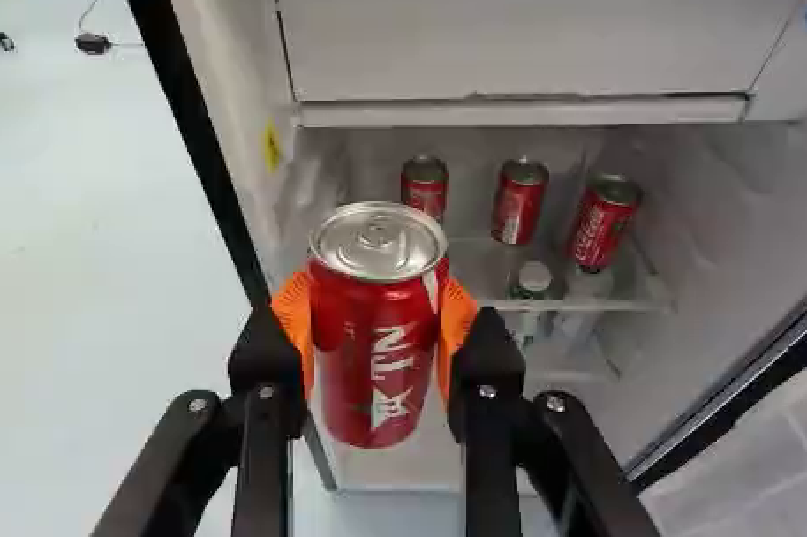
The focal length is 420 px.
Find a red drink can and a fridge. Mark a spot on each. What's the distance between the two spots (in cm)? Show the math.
Red drink can: pixel (424, 175), depth ≈ 51.9 cm
Fridge: pixel (687, 16), depth ≈ 25.9 cm
Difference across the image ≈ 15.3 cm
Depth difference = 51.9 − 25.9 = 26.0 cm
Total distance = √(difference across the image² + depth difference²) = √(15.3² + 26.0²) = 30.2 cm
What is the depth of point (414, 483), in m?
0.665
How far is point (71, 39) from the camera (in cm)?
233.8
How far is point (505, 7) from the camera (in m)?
0.251
